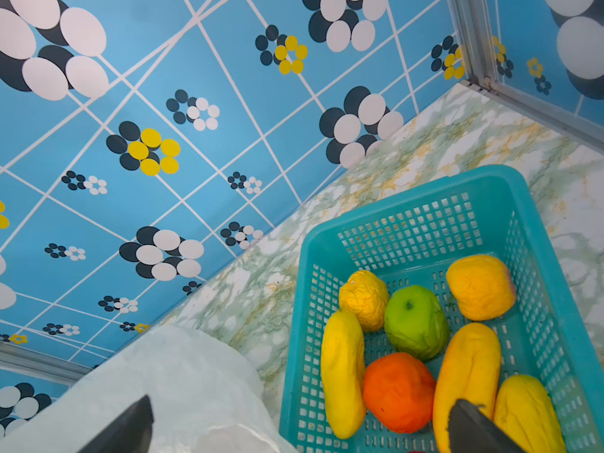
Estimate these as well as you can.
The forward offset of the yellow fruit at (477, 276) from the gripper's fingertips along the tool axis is 0.201 metres.
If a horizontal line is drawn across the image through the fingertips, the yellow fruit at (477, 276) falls above it.
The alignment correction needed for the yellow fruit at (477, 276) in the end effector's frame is 0.188 metres to the right and 0.083 metres down.
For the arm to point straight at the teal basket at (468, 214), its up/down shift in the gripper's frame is 0.044 metres down.
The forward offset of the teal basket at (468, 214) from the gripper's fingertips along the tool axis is 0.267 metres.
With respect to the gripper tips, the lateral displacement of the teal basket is 0.203 metres to the right.
